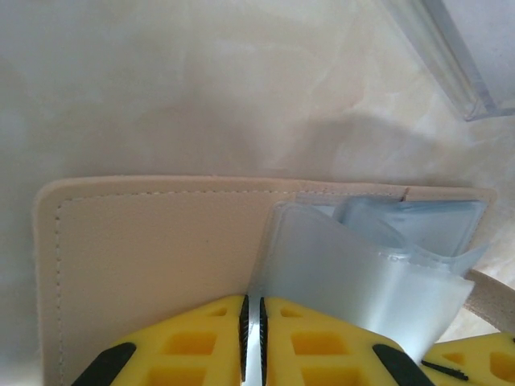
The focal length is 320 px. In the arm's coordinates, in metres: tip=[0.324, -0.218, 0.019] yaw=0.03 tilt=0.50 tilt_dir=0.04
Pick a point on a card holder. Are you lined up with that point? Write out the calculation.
Card holder: pixel (146, 274)
Going straight down, the gripper lands at: (253, 309)
Gap right in the picture ≈ -0.027 m
Gap up in the picture ≈ 0.022 m
Picture right, in the arm's axes = (cos(yaw), sin(yaw)) = (cos(0.03), sin(0.03)) = (1.000, 0.030)
Picture up, in the arm's axes = (-sin(yaw), cos(yaw)) = (-0.030, 1.000)
Move = gap right * picture right + gap up * picture up = -0.027 * (1.000, 0.030) + 0.022 * (-0.030, 1.000) = (-0.028, 0.021) m
Target = tip + move = (0.324, -0.218) + (-0.028, 0.021) = (0.296, -0.197) m
Distance to move = sqrt((-0.028)^2 + 0.021^2) = 0.035 m
Lined up (within 0.02 m)? 0.035 >= 0.02, so no
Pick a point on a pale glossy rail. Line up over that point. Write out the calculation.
Pale glossy rail: pixel (451, 56)
Going straight down, the gripper lands at: (253, 309)
Gap right in the picture ≈ 0.061 m
Gap up in the picture ≈ 0.068 m
Picture right, in the arm's axes = (cos(yaw), sin(yaw)) = (cos(0.03), sin(0.03)) = (1.000, 0.030)
Picture up, in the arm's axes = (-sin(yaw), cos(yaw)) = (-0.030, 1.000)
Move = gap right * picture right + gap up * picture up = 0.061 * (1.000, 0.030) + 0.068 * (-0.030, 1.000) = (0.059, 0.070) m
Target = tip + move = (0.324, -0.218) + (0.059, 0.070) = (0.383, -0.148) m
Distance to move = sqrt(0.059^2 + 0.070^2) = 0.092 m
Lined up before moving (within 0.02 m)? 0.092 >= 0.02, so no
